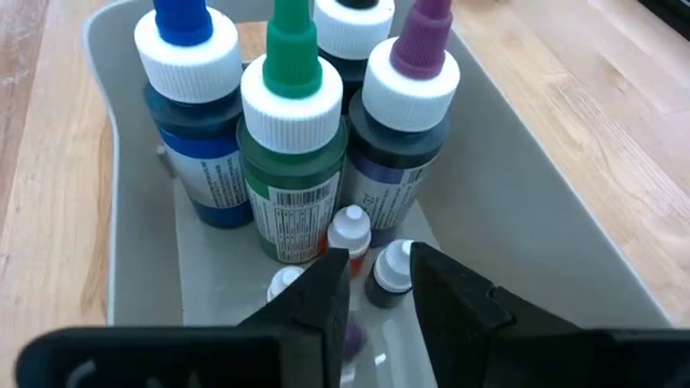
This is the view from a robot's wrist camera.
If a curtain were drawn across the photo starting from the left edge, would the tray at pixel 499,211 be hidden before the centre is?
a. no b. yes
a. no
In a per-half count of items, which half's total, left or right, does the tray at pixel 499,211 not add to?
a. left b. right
a. left
